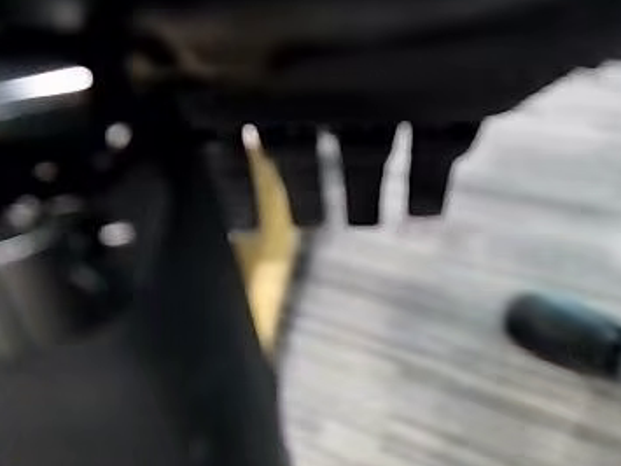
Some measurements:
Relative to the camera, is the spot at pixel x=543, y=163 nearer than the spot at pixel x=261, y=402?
No.
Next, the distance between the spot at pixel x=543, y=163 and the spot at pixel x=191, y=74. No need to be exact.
567mm.
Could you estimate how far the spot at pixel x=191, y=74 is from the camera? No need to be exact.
65mm.
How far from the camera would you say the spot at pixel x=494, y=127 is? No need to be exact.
587mm.
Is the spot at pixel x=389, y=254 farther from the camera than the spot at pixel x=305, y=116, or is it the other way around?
The spot at pixel x=389, y=254.
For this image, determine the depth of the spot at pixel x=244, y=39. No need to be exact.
59mm.
